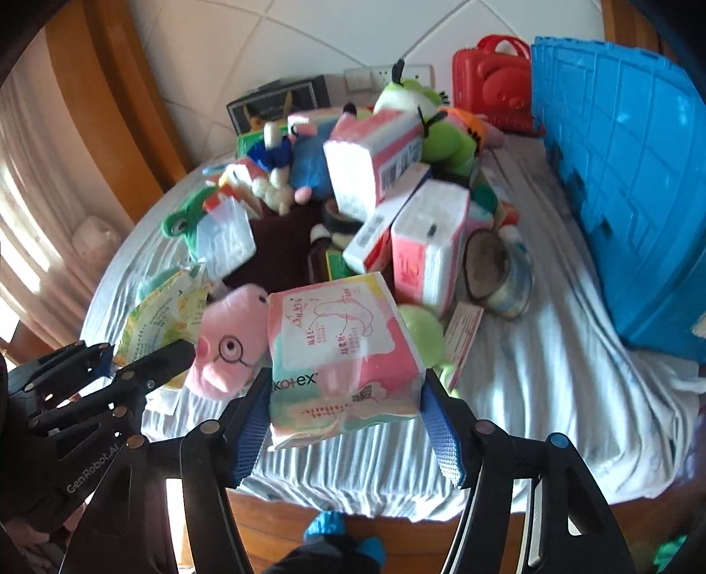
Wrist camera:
[request] Moving from the pig plush to the pink tissue pack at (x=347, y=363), does the horizontal pixel coordinate increase?
[reply] Yes.
[request] If this scene were split into depth-ordered layers for compositing, would the layer for the pig plush sit above the layer for the pink tissue pack?
[reply] No.
[request] Moving from the pink tissue pack to the pig plush, does the horizontal pixel coordinate increase?
[reply] No.
